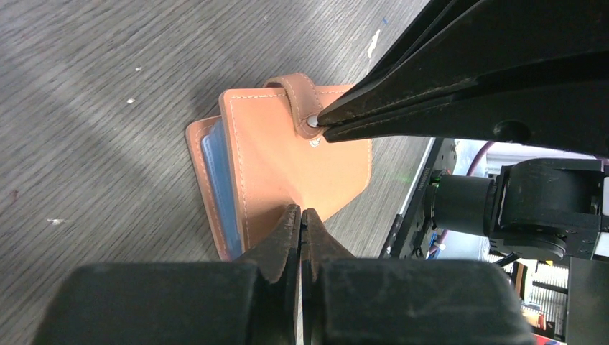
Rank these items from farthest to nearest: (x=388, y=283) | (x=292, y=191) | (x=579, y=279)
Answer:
(x=579, y=279), (x=292, y=191), (x=388, y=283)

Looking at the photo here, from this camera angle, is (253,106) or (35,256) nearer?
(35,256)

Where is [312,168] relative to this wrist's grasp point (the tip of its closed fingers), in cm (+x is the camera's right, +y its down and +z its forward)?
(0.6, -2.1, 0.7)

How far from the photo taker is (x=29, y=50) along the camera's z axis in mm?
86

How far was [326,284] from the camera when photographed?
0.109 feet

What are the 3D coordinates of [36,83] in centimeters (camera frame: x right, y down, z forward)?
(-7.7, -2.6, 8.8)

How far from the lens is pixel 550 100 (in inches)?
2.92

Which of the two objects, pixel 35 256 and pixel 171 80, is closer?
pixel 35 256

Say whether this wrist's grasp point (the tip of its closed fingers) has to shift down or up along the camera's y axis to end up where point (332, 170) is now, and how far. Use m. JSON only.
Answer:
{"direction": "up", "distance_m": 0.020}

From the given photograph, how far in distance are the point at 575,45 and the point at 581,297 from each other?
3.471m

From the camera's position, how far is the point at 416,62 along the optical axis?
0.096m

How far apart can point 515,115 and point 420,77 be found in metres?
0.029

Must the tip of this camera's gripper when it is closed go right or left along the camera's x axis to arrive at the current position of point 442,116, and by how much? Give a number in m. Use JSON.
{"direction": "right", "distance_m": 0.047}

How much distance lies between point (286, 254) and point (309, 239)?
0.013 m

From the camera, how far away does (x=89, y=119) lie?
0.324ft

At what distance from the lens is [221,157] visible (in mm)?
130

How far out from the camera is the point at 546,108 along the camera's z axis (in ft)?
0.249

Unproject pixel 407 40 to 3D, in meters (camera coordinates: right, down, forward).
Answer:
(0.044, -0.057, 0.131)

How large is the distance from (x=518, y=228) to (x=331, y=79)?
218 millimetres

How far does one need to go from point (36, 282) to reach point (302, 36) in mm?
159

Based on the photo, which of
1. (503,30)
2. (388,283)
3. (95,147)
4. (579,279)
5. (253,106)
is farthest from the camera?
(579,279)

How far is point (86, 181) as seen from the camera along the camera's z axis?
100mm

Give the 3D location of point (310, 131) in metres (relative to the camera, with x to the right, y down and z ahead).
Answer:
(0.003, -0.020, 0.146)

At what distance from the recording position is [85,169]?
0.326 ft

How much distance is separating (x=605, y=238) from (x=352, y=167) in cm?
21.4

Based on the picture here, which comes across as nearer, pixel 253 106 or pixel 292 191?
pixel 253 106

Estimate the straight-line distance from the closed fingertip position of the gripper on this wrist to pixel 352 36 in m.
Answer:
0.135
